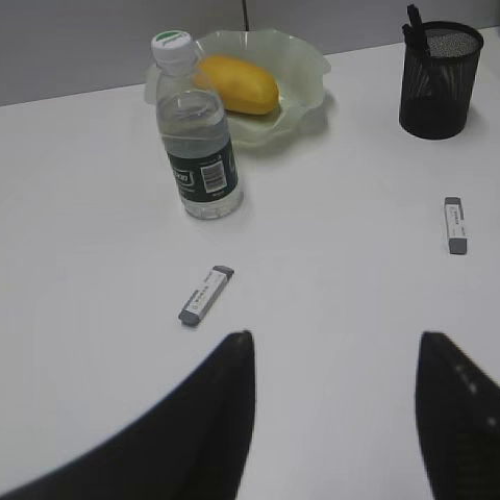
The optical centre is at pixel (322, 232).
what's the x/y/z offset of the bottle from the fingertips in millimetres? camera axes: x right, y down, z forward (-113, -131, 305)
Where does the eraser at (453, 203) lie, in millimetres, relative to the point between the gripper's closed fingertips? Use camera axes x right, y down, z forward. (125, -60, 381)
